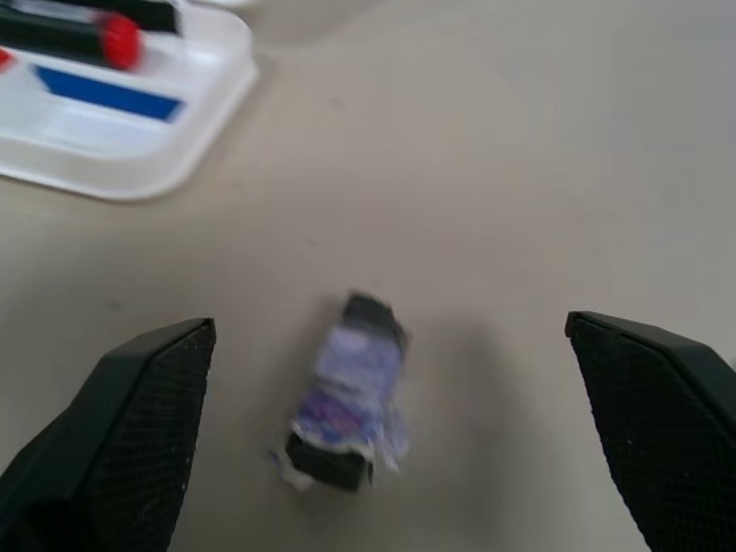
Find the depth of the purple wrapper @ <347, 409>.
[A] 11.0 cm
[B] 18.1 cm
[C] 49.2 cm
[D] 29.8 cm
Answer: A
7 cm: is the point at <277, 474> farther than that from the camera?
[A] Yes
[B] No
Answer: A
What's the distance between the point at <600, 360> and the purple wrapper @ <347, 409>?
[A] 10.8 cm
[B] 2.3 cm
[C] 5.0 cm
[D] 23.4 cm
Answer: C
what is distance of the point at <600, 360> to the camera
[A] 2.8 cm
[B] 5.1 cm
[C] 16.5 cm
[D] 9.2 cm
Answer: D
Quick check: how far is the point at <241, 41> from the point at <37, 70>?
[A] 7.8 cm
[B] 4.3 cm
Answer: A
Find the distance between the point at <99, 366> and the camera.
[A] 4.7 cm
[B] 10.3 cm
[C] 3.1 cm
[D] 6.9 cm
Answer: D
